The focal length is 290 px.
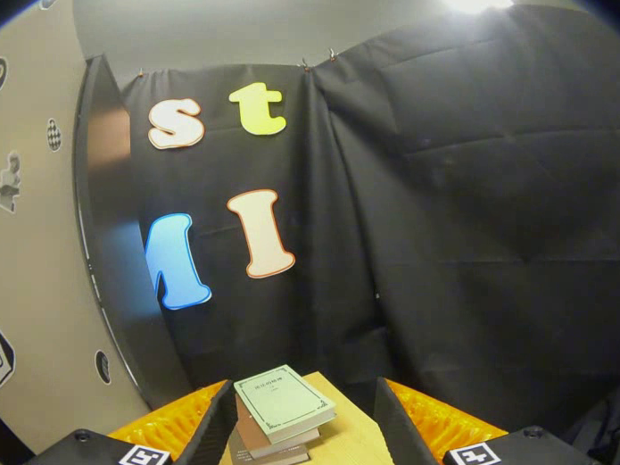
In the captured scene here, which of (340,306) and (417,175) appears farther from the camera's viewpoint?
(340,306)

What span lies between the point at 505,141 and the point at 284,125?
0.744 m

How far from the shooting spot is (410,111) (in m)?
0.776

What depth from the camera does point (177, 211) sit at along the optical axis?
0.780 m

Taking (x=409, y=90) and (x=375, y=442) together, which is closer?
(x=375, y=442)

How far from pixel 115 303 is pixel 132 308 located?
77mm

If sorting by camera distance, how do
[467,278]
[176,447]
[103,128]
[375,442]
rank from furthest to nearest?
1. [467,278]
2. [375,442]
3. [103,128]
4. [176,447]

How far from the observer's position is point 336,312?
949mm

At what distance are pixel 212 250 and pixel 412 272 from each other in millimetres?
608

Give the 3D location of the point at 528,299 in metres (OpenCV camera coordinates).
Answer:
(0.582, 0.176, 0.575)

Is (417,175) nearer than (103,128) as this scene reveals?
No

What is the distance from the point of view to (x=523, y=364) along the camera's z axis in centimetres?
55.9

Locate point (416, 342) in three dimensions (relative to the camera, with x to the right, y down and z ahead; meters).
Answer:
(0.344, 0.387, 0.803)

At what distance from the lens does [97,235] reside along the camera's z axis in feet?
0.950

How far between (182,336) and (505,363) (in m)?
0.957

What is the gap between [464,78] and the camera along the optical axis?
0.635 metres

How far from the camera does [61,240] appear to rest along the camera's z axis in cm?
21.9

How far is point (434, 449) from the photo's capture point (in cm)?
6.5

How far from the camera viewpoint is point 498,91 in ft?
1.883

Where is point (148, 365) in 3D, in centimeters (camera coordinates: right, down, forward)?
(-24.3, 21.7, 33.2)

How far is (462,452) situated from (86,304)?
1.175ft

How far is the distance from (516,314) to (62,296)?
0.916 m

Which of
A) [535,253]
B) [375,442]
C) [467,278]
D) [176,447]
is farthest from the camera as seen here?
[467,278]
